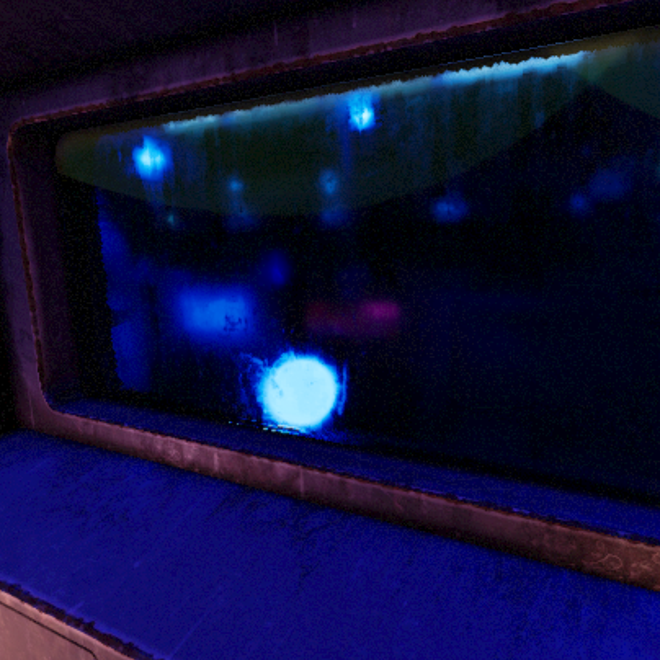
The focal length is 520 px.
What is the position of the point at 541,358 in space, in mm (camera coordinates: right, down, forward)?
(569, 76, 1332)

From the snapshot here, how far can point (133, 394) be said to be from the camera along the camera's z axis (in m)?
2.37

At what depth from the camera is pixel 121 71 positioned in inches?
70.6

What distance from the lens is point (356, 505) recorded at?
155cm

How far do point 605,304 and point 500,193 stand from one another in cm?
39

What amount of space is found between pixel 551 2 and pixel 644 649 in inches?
53.2

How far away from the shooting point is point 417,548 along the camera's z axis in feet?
4.56

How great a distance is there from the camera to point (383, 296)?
1.58 m

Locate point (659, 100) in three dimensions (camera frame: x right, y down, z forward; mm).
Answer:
(744, -520, 1075)

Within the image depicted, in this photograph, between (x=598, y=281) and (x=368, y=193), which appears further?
(x=368, y=193)

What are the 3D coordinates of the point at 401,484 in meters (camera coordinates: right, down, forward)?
(0.21, 0.43, 1.46)

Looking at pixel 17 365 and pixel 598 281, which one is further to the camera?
pixel 17 365

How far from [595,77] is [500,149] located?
0.89 feet

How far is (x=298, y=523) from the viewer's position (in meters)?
1.58

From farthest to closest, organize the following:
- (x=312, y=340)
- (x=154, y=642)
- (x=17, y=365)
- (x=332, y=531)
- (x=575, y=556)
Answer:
(x=17, y=365) > (x=312, y=340) > (x=332, y=531) > (x=154, y=642) > (x=575, y=556)

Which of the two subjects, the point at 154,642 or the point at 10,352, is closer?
the point at 154,642

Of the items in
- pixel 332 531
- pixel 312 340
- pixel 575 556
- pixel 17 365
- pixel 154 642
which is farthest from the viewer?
pixel 17 365

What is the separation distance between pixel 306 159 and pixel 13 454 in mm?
1730

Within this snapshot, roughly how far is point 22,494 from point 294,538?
1.13 metres

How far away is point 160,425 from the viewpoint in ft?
6.85

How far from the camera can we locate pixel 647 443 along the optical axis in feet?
3.98

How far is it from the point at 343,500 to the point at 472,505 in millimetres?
411

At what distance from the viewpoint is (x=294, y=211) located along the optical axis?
1.71 meters
